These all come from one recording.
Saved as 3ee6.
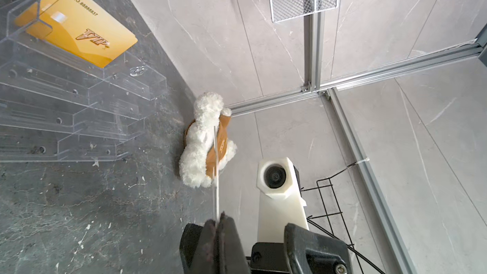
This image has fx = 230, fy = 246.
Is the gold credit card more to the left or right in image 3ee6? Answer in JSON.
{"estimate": "left"}
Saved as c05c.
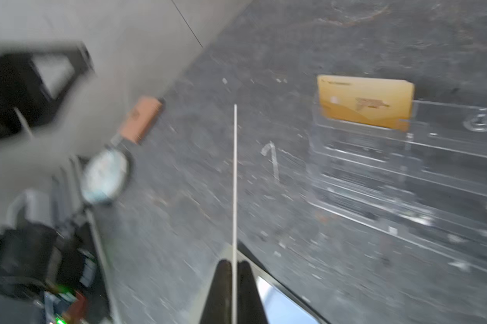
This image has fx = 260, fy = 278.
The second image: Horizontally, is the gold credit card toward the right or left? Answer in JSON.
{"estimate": "right"}
